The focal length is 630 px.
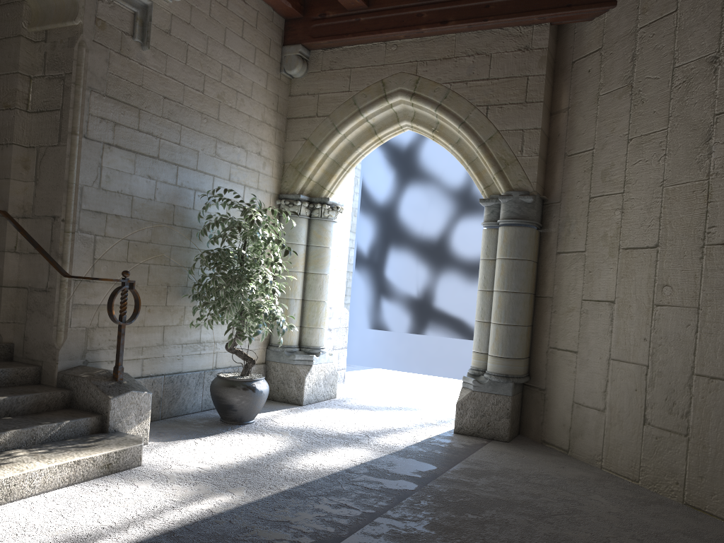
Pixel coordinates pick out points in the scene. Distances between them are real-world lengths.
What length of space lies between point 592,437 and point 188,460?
2.46 metres

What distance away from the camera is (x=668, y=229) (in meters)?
3.50

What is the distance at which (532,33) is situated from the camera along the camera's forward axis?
4.40 metres

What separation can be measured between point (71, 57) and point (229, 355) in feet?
7.60

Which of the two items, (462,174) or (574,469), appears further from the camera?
(462,174)

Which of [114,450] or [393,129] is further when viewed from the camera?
[393,129]

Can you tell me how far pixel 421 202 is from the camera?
22.1 feet

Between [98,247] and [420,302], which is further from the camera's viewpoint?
[420,302]

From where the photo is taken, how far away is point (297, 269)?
525cm

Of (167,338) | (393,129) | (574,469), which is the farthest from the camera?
(393,129)

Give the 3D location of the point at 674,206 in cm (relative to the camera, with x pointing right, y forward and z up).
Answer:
(173, 347, 52)

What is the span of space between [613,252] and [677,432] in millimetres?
1153

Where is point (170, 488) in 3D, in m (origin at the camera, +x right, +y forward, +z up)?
(-0.88, 2.86, -0.86)

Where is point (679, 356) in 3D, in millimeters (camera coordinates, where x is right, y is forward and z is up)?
(1703, 3364, -301)

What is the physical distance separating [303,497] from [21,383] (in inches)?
68.8

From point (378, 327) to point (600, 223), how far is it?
330 centimetres

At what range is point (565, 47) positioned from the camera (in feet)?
14.8

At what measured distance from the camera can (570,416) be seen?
416cm

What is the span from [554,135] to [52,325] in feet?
11.7

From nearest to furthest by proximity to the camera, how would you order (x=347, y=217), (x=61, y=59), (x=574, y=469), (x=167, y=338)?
(x=61, y=59) → (x=574, y=469) → (x=167, y=338) → (x=347, y=217)

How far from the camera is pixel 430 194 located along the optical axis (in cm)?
669

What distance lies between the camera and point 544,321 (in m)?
4.51

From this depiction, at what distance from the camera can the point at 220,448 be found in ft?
11.9
